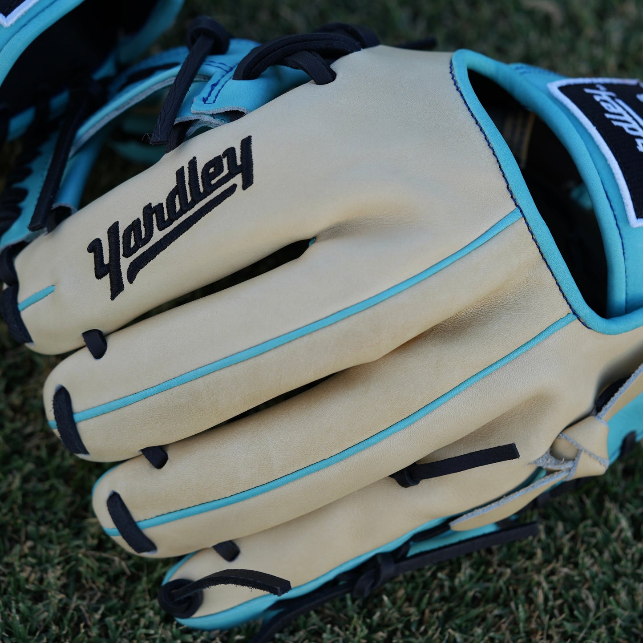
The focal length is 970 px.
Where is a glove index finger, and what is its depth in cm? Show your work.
Pixel: (269, 197)
Opposite edges: (18, 290), (474, 124)
Span in the image = sqrt((474 - 18)^2 + (290 - 124)^2) = 485 px
Real span: about 18.4 cm
Distance from the camera = focal length * real span / span in the image = 970 * 18.4 / 485 = 36.8 cm
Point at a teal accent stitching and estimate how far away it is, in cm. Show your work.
Pixel: (354, 447)
Opposite edges: (110, 534), (573, 319)
Span in the image = sqrt((573 - 110)^2 + (534 - 319)^2) = 510 px
Real span: about 19.9 cm
Distance from the camera = focal length * real span / span in the image = 970 * 19.9 / 510 = 37.8 cm
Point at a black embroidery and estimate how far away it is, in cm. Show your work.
Pixel: (171, 215)
Opposite edges: (96, 277), (251, 148)
Span in the image = sqrt((251 - 96)^2 + (277 - 148)^2) = 202 px
Real span: about 7.7 cm
Distance from the camera = focal length * real span / span in the image = 970 * 7.7 / 202 = 37.0 cm
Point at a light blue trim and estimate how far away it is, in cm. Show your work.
Pixel: (297, 332)
Opposite edges: (53, 428), (519, 216)
Span in the image = sqrt((519 - 53)^2 + (428 - 216)^2) = 512 px
Real span: about 19.0 cm
Distance from the camera = focal length * real span / span in the image = 970 * 19.0 / 512 = 36.0 cm
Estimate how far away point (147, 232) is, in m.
0.38
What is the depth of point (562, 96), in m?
0.41
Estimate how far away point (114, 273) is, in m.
0.38
